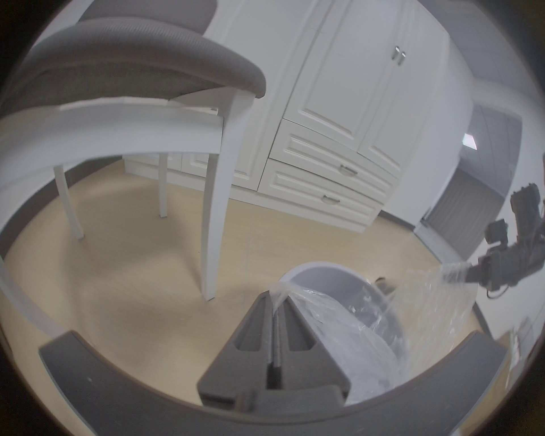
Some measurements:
I'm trying to figure out if pixel <343, 129> or pixel <210, 310> is closer to the camera. Which? Tell me briefly.
I'd say pixel <210, 310>.
How far away does pixel <310, 149> sit from the point where this was shot? Tell me briefly.
Somewhere near 61.5 cm.
Can you tell if pixel <378, 176> is more than 100 cm away from the camera? (Y/N)
N
Between pixel <377, 210> and pixel <169, 182>, which is nearer the lens? Tell me briefly.
It looks like pixel <169, 182> is nearer.
Find the depth of pixel <348, 147>. Tell me briefly.
Estimated at 61.1 cm.
